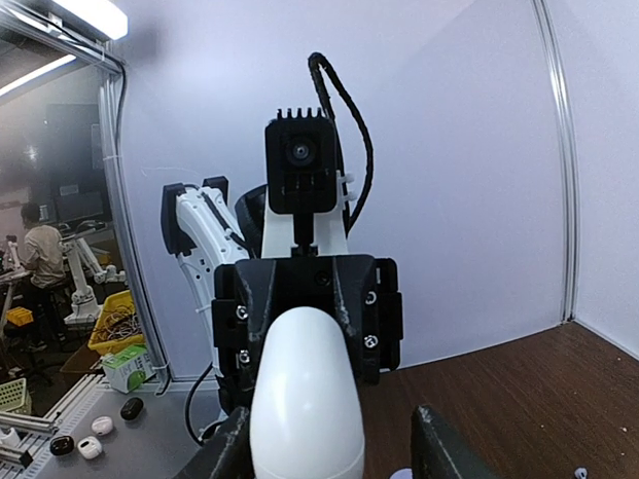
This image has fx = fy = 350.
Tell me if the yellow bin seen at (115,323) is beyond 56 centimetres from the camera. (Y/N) Y
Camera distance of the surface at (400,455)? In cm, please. Approximately 44.3 centimetres
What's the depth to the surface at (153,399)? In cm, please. Approximately 65.8 centimetres
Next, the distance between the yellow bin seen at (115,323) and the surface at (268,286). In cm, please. Approximately 100.1 centimetres
